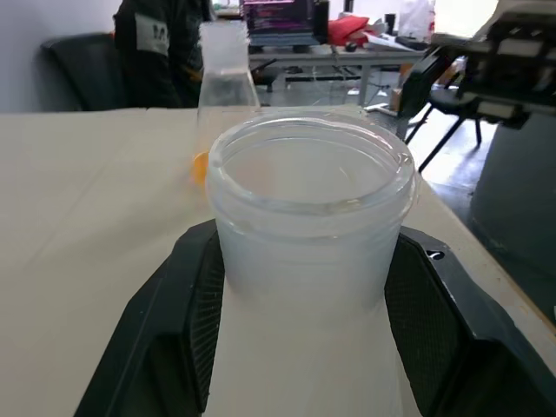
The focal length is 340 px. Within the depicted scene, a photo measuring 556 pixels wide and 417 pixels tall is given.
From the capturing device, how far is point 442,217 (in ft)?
1.112

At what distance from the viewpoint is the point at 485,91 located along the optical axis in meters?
0.177

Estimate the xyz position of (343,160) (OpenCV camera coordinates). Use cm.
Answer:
(1.8, -1.3, 9.3)

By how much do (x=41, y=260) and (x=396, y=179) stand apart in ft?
1.029

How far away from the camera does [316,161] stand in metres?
0.097

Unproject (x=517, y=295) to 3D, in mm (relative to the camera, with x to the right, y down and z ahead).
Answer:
(179, 64, 253)

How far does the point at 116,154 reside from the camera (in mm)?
467

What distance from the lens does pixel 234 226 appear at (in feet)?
0.239

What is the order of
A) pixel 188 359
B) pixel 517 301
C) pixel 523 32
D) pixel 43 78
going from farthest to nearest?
pixel 43 78, pixel 517 301, pixel 523 32, pixel 188 359

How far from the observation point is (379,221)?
70 millimetres

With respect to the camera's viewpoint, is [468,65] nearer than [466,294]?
No

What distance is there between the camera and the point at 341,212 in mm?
66

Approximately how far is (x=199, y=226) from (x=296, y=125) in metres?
0.041

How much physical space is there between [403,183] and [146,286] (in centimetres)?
5.6

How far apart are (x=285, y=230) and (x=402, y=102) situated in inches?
6.59

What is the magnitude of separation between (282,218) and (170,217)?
11.43 inches

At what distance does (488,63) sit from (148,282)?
7.40 inches

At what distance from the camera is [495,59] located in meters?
0.168

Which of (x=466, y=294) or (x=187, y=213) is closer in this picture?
(x=466, y=294)

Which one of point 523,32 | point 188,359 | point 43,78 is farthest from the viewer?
point 43,78

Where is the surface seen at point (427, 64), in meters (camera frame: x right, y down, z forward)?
(0.086, -0.083, 0.194)

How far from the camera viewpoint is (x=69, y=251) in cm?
29.7

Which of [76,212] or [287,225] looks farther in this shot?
[76,212]
